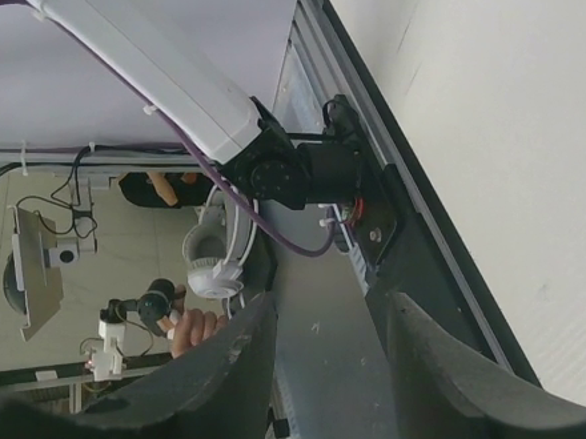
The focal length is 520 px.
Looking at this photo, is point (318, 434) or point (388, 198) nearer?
point (388, 198)

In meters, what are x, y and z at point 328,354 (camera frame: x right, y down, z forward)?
(0.045, 0.170, 0.643)

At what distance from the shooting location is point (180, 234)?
320.7 cm

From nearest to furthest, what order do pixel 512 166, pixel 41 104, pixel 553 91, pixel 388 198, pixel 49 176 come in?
pixel 553 91 < pixel 512 166 < pixel 388 198 < pixel 41 104 < pixel 49 176

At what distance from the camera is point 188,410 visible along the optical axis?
0.224 feet

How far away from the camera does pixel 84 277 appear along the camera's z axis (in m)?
2.885

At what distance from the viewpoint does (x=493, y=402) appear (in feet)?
0.225

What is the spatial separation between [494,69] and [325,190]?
207mm

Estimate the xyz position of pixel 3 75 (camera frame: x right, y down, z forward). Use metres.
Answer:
(-0.371, -0.185, 0.704)

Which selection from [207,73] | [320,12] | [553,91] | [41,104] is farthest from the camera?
[41,104]

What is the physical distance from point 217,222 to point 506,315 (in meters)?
0.722

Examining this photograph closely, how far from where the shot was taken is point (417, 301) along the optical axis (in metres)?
0.445

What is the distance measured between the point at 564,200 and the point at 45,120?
708 millimetres

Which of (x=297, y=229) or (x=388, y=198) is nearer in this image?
(x=388, y=198)

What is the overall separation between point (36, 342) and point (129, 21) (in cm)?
258.8

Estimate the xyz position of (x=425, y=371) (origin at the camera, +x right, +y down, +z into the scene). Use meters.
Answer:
(0.022, 0.026, 0.085)

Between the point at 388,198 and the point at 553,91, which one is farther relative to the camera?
the point at 388,198

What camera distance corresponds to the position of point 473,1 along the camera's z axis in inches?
14.66

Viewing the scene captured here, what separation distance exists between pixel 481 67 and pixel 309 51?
35.5 cm

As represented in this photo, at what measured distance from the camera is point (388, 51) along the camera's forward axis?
1.616 ft

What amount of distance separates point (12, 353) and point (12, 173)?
2.099 meters

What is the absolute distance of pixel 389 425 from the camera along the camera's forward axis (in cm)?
49.5

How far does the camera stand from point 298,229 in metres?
0.742
